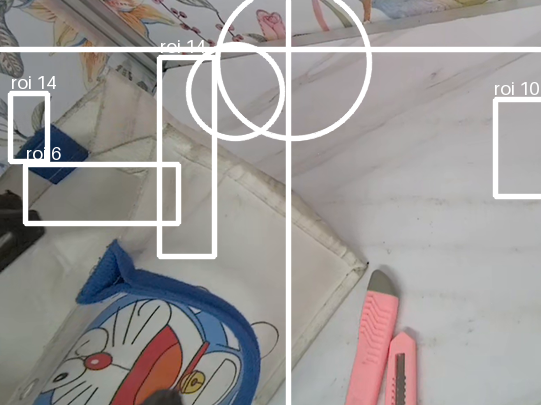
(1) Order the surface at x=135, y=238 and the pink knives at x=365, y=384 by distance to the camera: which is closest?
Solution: The surface at x=135, y=238.
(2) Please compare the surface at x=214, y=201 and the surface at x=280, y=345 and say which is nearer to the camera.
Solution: The surface at x=214, y=201.
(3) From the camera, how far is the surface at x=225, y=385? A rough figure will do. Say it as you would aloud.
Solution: Forty-four centimetres.
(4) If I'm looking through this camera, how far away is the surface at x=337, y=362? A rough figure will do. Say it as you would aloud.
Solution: Forty-five centimetres.
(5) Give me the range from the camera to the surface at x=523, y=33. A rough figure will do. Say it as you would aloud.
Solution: Forty-five centimetres.
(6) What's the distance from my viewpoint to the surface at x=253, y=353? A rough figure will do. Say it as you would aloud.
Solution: Thirty-eight centimetres.
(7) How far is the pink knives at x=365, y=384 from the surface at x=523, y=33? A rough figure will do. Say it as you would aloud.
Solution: Thirty-seven centimetres.
